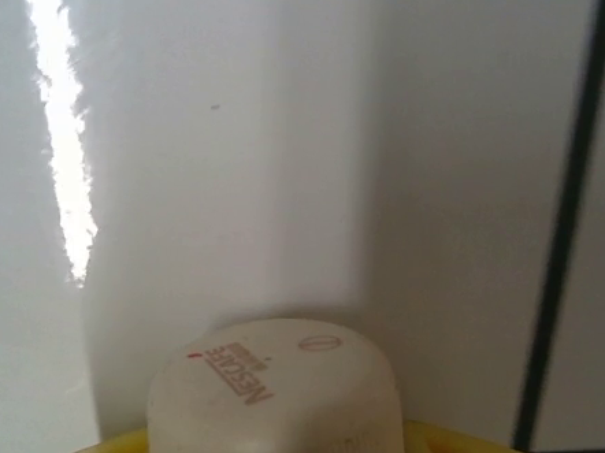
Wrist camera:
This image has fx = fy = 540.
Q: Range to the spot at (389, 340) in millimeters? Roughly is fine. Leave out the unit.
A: 90
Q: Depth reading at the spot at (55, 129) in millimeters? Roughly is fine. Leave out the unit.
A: 74
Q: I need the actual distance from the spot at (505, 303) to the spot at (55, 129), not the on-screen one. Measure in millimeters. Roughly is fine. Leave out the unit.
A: 74
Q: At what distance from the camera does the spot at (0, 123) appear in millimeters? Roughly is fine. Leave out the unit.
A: 73
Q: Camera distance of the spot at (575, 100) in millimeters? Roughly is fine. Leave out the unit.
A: 79
